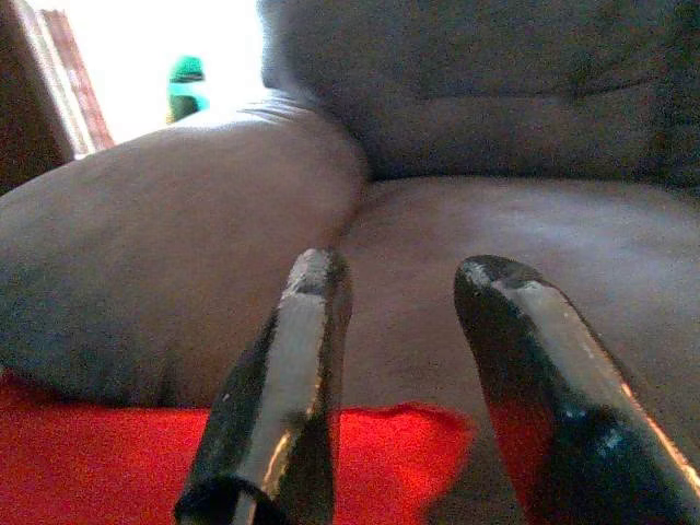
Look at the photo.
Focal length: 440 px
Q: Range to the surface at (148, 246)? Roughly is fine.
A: 33 centimeters.
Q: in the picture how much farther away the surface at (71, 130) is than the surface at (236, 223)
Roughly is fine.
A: 66 centimeters.
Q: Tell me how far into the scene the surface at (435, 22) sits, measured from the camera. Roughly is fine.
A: 66 centimeters.
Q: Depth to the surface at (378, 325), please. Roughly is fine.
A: 40 centimeters.
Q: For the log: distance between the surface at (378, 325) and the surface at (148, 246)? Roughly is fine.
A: 20 centimeters.
